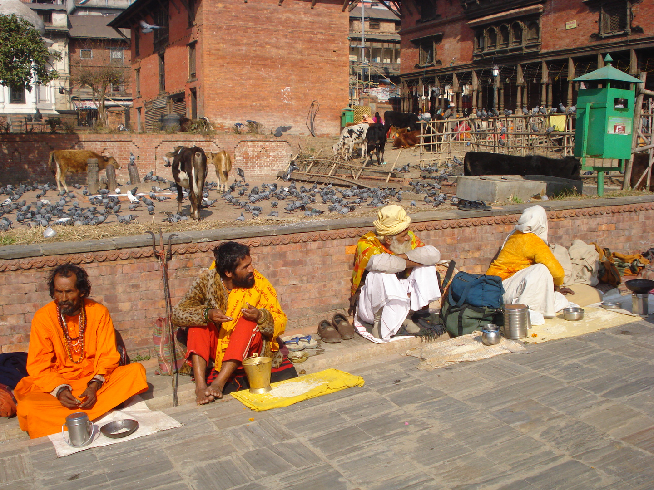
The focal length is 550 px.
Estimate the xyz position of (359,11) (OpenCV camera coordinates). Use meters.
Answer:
(3.01, -21.38, 50.31)

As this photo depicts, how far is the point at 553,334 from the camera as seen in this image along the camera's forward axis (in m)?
5.61

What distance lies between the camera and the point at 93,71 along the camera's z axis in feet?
138

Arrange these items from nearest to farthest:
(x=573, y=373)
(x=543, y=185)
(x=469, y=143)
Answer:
(x=573, y=373) < (x=543, y=185) < (x=469, y=143)

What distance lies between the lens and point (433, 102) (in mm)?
34094

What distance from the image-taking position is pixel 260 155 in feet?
71.6

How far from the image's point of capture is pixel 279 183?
1830cm

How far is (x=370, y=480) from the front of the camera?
3.26 meters

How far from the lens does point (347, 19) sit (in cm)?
2531

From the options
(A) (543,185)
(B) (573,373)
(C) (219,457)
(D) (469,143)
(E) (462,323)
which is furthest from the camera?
(D) (469,143)

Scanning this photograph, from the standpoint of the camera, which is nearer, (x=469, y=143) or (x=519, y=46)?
(x=469, y=143)

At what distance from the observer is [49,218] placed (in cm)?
902

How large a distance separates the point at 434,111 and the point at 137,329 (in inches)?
1232

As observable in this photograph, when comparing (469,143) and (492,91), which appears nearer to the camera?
(469,143)

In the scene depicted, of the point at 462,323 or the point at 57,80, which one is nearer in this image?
the point at 462,323

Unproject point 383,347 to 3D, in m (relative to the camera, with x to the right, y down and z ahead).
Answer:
(0.56, 1.00, 5.38)

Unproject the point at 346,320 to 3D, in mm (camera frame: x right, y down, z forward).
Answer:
(203, 789, 5781)

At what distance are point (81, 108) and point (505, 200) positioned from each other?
39853 millimetres

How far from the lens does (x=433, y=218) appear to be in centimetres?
656

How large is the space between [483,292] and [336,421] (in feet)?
8.24

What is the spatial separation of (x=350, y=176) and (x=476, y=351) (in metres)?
11.7

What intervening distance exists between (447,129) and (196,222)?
20.3 metres

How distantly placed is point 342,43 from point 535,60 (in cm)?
963
